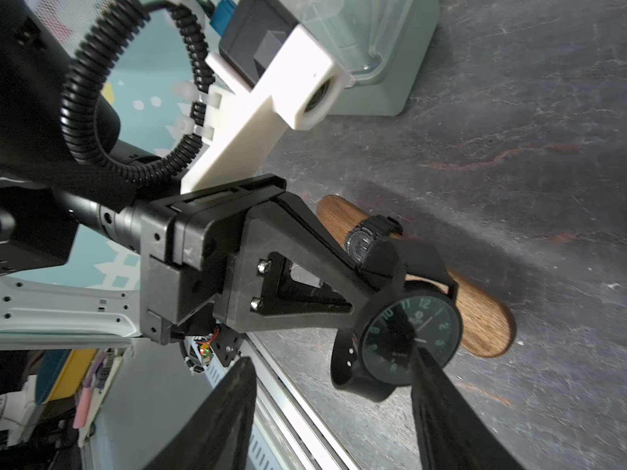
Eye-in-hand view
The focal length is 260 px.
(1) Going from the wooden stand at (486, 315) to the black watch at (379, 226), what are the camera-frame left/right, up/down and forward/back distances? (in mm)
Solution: 78 millimetres to the left, then 72 millimetres up, then 70 millimetres forward
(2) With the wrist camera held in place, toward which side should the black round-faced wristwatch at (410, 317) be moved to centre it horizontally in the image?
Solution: left
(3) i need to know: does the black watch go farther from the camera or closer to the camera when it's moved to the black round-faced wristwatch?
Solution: closer
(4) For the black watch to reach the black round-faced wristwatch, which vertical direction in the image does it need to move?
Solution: down
